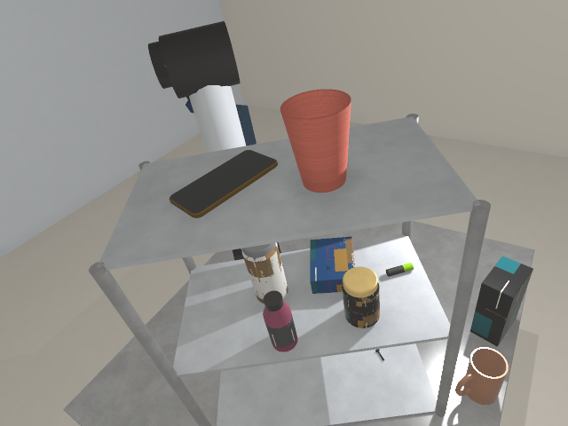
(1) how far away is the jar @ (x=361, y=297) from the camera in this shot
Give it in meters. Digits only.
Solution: 0.595
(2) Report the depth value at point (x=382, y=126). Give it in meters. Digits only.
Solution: 0.631
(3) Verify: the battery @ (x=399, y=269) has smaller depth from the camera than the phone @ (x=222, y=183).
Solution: no
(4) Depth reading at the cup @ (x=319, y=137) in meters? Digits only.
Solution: 0.450
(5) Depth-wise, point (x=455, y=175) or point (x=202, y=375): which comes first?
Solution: point (x=455, y=175)
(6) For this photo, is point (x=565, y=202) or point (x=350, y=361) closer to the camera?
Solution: point (x=350, y=361)
